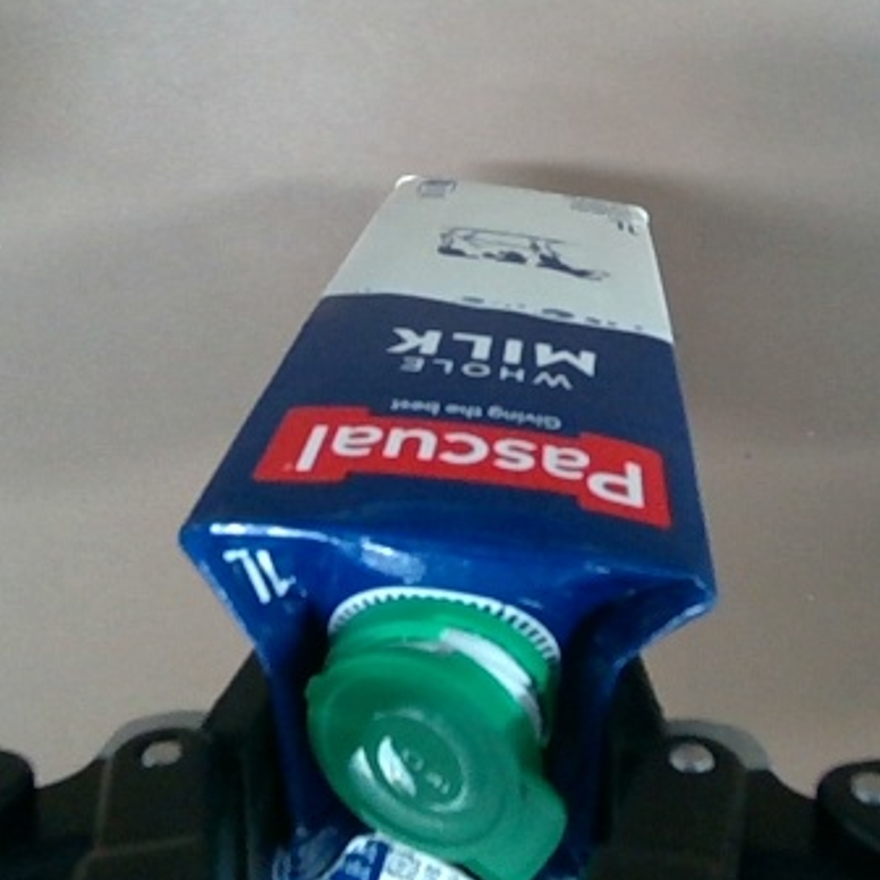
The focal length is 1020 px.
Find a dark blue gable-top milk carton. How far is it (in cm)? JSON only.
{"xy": [443, 527], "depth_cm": 12.4}
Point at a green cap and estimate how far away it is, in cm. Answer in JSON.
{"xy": [433, 690], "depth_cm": 11.7}
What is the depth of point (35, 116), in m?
0.377
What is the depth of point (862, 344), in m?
0.399
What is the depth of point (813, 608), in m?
0.429
